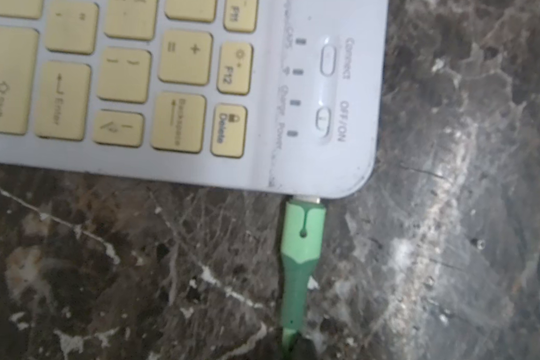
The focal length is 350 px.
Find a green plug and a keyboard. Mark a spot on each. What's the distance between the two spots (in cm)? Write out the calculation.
Green plug: at (305, 213), depth: about 9.5 cm
Keyboard: at (130, 13), depth: about 9.8 cm
Difference across the image: about 7.2 cm
Depth difference = 9.8 - 9.5 = 0.3 cm
Total distance = sqrt(difference across the image^2 + depth difference^2) = sqrt(7.2^2 + 0.3^2) = 7.2 cm
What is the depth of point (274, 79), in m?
0.097
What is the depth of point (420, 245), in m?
0.099
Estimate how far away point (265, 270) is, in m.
0.100
